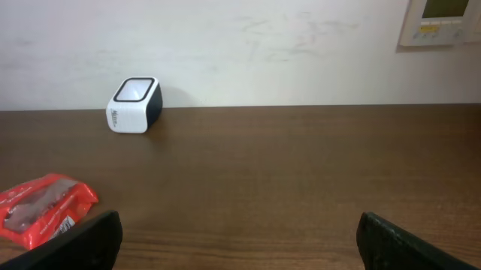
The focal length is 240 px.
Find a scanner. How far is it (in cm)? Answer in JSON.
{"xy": [134, 104], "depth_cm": 50.5}
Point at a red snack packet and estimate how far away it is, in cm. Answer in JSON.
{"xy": [43, 208], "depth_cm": 28.7}
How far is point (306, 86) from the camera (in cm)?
60.9
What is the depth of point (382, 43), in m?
0.552
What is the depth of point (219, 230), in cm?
29.6
